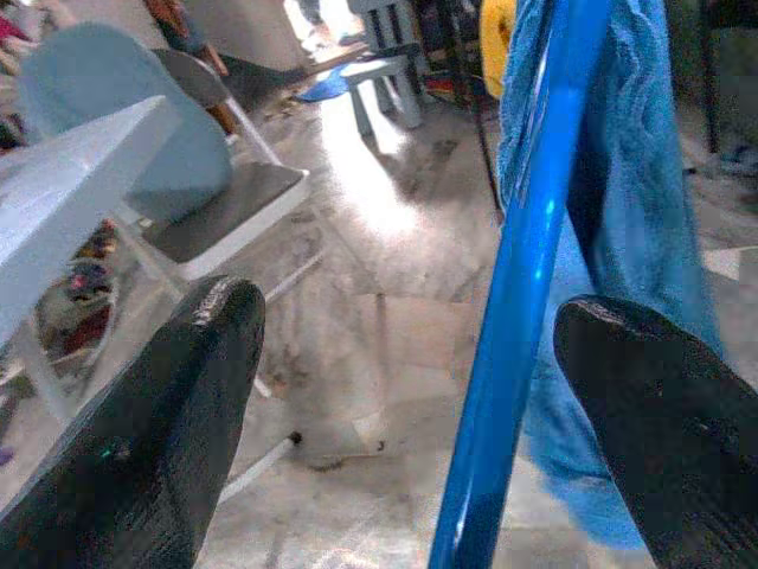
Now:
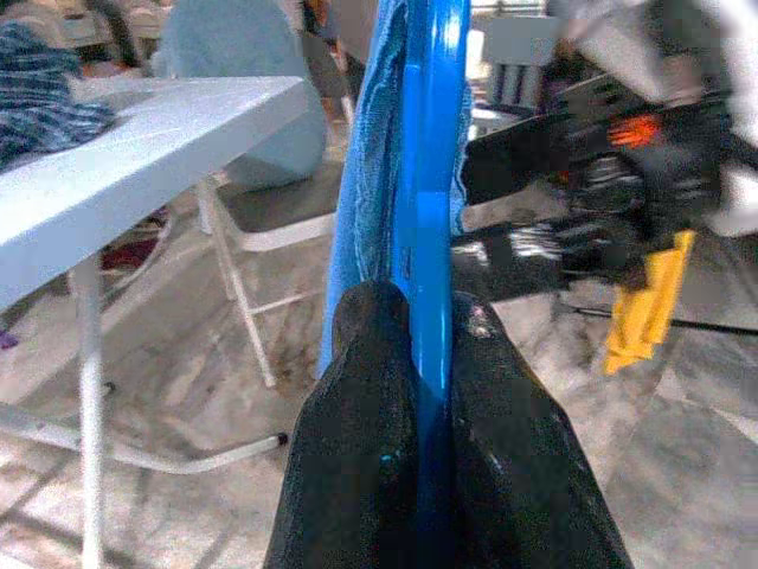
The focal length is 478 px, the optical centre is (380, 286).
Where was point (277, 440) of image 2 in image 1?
[291, 441]
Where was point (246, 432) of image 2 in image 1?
[260, 445]
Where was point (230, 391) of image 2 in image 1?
hidden
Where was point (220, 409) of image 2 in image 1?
hidden
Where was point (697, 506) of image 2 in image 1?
hidden
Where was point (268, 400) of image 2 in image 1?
[270, 409]
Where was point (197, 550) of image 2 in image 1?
[255, 566]
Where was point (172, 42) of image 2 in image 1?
[33, 106]
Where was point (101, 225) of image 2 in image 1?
[10, 303]
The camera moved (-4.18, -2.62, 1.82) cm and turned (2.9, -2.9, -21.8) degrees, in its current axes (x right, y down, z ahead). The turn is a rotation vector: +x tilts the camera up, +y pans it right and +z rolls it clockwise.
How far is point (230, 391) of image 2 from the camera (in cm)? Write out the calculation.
Match in image 1: hidden, so can't triangulate
Depth by eye ≈ 116.8 cm
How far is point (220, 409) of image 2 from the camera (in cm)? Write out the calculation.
Match in image 1: hidden, so can't triangulate
Depth by eye ≈ 112.3 cm
